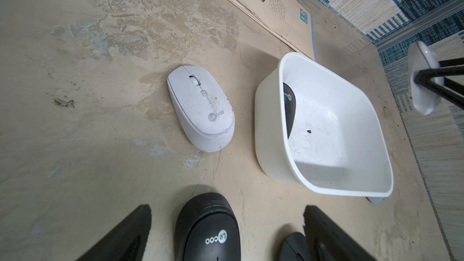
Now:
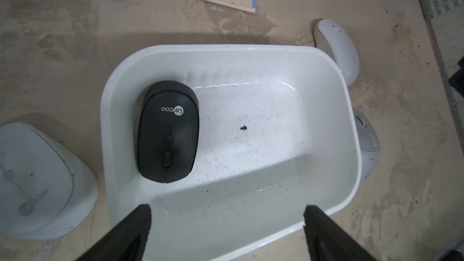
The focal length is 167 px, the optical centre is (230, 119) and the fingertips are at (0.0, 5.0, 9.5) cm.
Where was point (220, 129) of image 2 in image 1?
[296, 126]
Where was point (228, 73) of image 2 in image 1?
[306, 90]
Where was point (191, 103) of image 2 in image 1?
[293, 97]
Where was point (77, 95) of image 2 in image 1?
[223, 67]
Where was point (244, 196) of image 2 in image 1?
[309, 180]
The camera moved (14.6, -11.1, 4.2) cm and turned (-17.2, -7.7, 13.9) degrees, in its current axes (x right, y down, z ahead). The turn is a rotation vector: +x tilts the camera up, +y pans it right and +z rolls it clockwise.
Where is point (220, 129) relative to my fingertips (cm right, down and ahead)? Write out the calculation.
Match in image 1: (296, 126)
Lens distortion: small
With the camera's turn undone = (296, 126) rotated by (17.2, 7.7, -13.9) degrees = (321, 53)
Parallax in x = 321 - 220 = 101 px
Pixels from centre = 321 - 230 = 91 px
Depth = (focal length · move right - pixels from centre · move ahead) / parallax = (167 · 14.6 - 91 · 4.2) / 101 = (2438.2 - 382.2) / 101 = 2056 / 101 = 20.4 cm
Right of the camera = (x - centre x) · depth / focal length = (220 - 230) · 20.4 / 167 = -1.2 cm
Down from the camera = (y - centre y) · depth / focal length = (129 - 119) · 20.4 / 167 = 1.2 cm
From the fingertips = (right, down, depth) - fingertips = (-1.2, 1.2, 20.4) - (0.0, 5.0, 9.5) = (-1.2, -3.8, 10.9) cm
Between the fingers? no
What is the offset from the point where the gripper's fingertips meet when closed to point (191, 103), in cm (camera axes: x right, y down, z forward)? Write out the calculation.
Match in image 1: (293, 97)
Lens distortion: small
With the camera's turn undone = (293, 97) rotated by (17.2, 7.7, -13.9) degrees = (314, 18)
Parallax in x = 314 - 191 = 123 px
Pixels from centre = 314 - 230 = 84 px
Depth = (focal length · move right - pixels from centre · move ahead) / parallax = (167 · 14.6 - 84 · 4.2) / 123 = (2438.2 - 352.8) / 123 = 2085.4 / 123 = 17.0 cm
Right of the camera = (x - centre x) · depth / focal length = (191 - 230) · 17.0 / 167 = -4.0 cm
Down from the camera = (y - centre y) · depth / focal length = (103 - 119) · 17.0 / 167 = -1.6 cm
From the fingertips = (right, down, depth) - fingertips = (-4.0, -1.6, 17.0) - (0.0, 5.0, 9.5) = (-4.0, -6.6, 7.5) cm
Between the fingers? no
